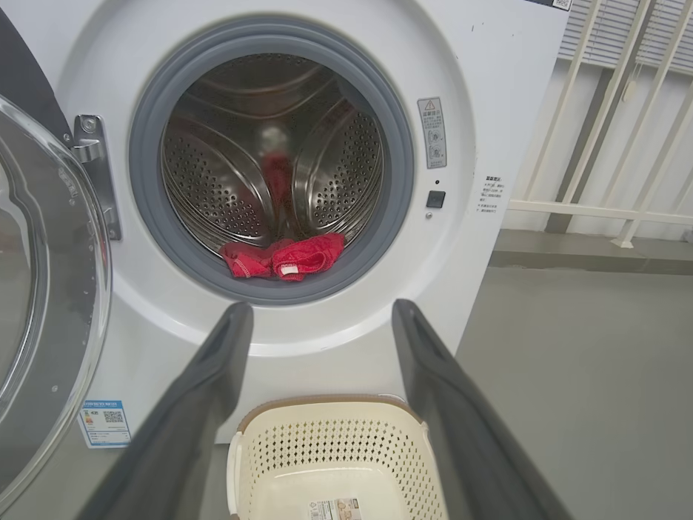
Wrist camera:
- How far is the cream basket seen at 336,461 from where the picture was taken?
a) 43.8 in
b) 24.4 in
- b
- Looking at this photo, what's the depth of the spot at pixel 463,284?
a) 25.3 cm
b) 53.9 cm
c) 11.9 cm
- b
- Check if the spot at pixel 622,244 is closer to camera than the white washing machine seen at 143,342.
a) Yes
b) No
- b
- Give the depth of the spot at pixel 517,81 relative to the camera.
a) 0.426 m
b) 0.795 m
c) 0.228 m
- a
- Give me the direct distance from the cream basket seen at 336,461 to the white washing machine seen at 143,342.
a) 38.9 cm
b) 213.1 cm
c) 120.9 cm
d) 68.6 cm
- a
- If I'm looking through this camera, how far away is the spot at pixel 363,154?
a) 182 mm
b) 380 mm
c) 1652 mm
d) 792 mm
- d
